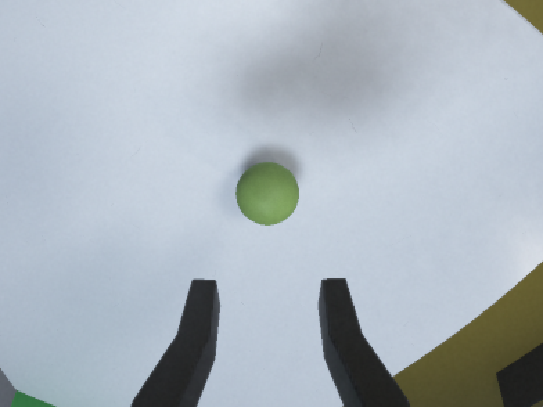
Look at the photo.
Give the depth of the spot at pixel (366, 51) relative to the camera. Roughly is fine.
7 inches
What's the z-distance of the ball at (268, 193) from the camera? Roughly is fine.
8 inches
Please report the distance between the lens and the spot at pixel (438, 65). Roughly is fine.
7 inches
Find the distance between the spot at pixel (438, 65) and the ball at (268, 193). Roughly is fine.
5 inches
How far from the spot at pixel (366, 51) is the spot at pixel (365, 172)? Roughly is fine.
3 inches
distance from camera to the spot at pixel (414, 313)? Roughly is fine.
13 inches
